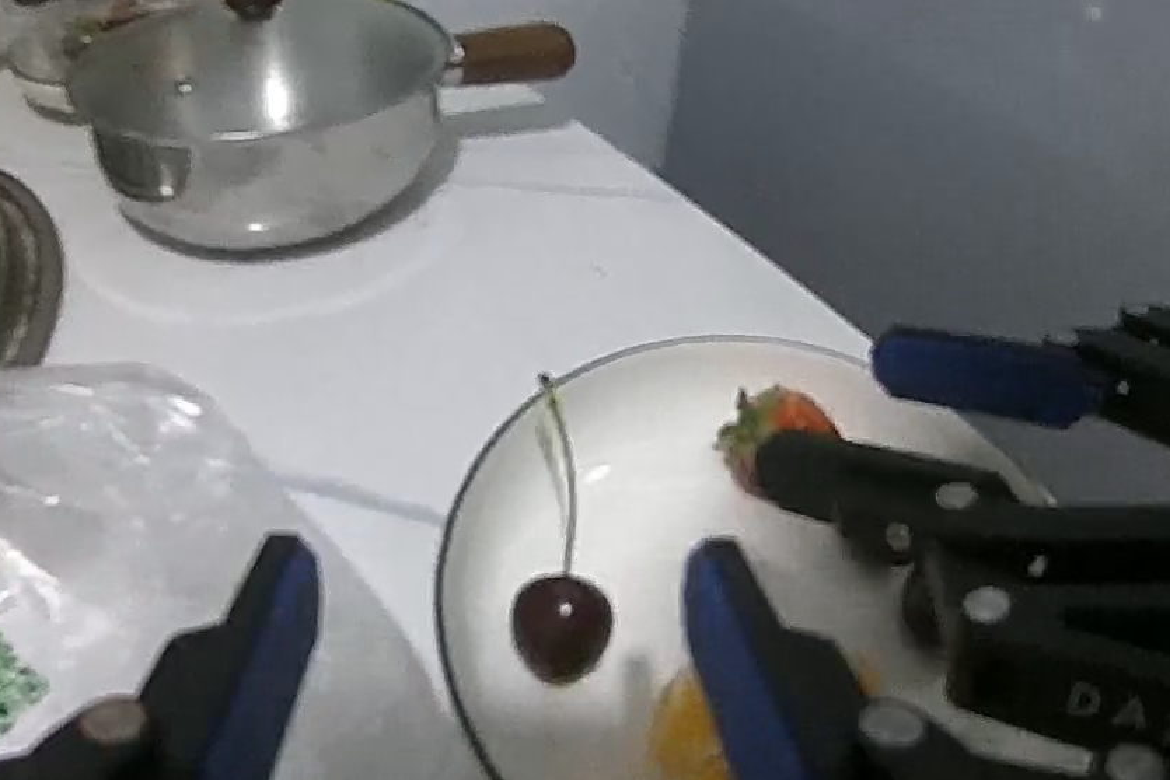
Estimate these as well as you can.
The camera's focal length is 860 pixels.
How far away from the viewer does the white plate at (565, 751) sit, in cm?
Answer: 18.7 centimeters
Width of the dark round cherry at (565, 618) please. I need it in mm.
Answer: 24 millimeters
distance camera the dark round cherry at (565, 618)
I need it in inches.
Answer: 7.6 inches
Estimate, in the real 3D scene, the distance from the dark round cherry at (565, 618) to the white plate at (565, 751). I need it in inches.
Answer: 1.3 inches
